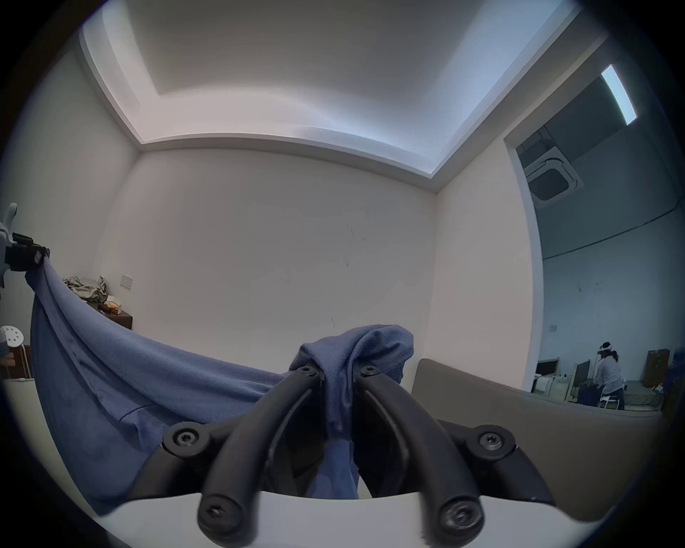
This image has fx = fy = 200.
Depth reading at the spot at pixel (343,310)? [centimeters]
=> It's about 130 cm away.
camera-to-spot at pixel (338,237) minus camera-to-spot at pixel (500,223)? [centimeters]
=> Roughly 55 cm farther from the camera.
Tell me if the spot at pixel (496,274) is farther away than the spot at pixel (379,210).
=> no
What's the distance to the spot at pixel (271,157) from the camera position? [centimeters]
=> Around 143 cm.
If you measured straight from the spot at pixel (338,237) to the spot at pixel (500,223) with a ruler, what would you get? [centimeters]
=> Somewhere around 103 cm.
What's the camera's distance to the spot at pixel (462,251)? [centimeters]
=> About 115 cm from the camera.
